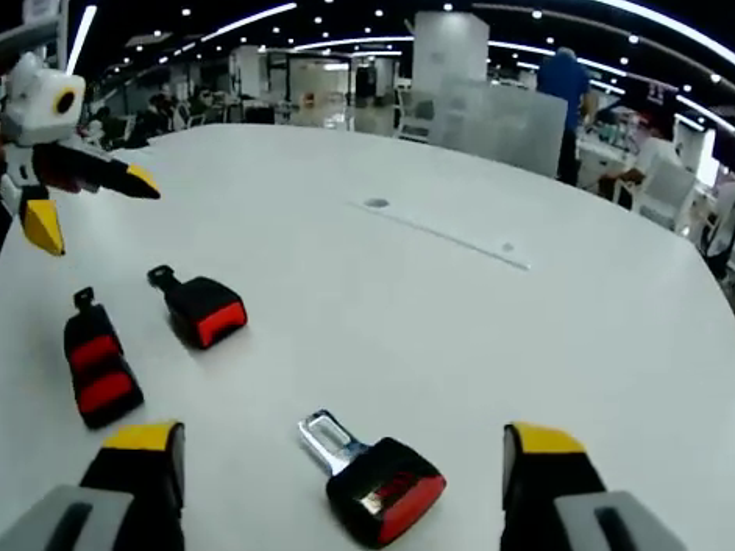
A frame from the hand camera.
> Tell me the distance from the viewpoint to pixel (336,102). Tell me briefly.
Roughly 222.6 in from the viewpoint.
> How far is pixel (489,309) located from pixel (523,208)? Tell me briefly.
About 14.0 in, straight-line.
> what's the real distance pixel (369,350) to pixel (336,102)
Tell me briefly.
About 251.4 in.
